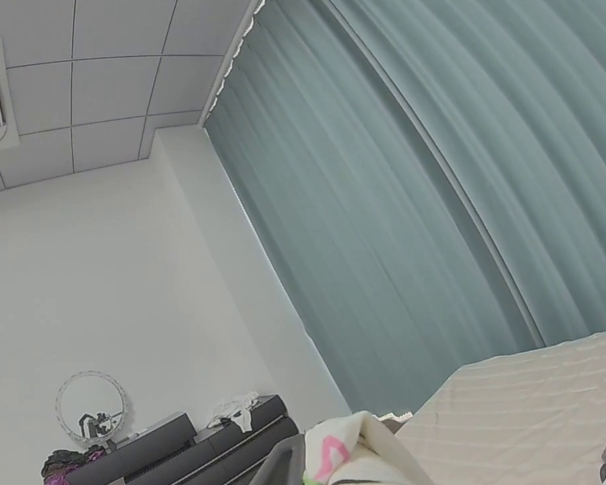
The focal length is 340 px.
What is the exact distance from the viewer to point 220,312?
2664 mm

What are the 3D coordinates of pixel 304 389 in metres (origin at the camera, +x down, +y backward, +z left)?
(1.104, -2.457, -0.010)

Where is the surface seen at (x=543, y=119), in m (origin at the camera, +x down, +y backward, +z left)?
(-0.479, -1.121, -0.918)

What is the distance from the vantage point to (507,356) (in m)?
1.228

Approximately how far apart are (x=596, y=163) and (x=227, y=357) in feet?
8.479

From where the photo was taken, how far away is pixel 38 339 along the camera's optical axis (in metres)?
1.999

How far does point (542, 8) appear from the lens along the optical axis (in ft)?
3.233

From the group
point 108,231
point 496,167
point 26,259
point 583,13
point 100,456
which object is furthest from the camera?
point 108,231

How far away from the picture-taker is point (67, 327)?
213.7 cm

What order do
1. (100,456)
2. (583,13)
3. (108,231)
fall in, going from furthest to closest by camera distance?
(108,231), (100,456), (583,13)

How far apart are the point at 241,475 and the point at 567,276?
2197 mm

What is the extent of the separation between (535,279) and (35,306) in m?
3.041

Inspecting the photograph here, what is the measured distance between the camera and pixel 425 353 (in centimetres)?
184.9

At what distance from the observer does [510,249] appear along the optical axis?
1.356 metres

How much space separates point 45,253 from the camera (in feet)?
7.456

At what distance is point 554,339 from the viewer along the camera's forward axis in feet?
4.155

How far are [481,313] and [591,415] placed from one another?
93.5cm

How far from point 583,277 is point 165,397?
8.477 ft

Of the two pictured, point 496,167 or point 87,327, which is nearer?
point 496,167

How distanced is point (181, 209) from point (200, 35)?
1354 millimetres

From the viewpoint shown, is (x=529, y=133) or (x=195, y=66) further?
(x=195, y=66)

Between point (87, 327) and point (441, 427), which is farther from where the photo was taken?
point (87, 327)

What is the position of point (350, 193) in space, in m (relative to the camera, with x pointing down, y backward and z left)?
(-0.282, -1.979, -0.274)
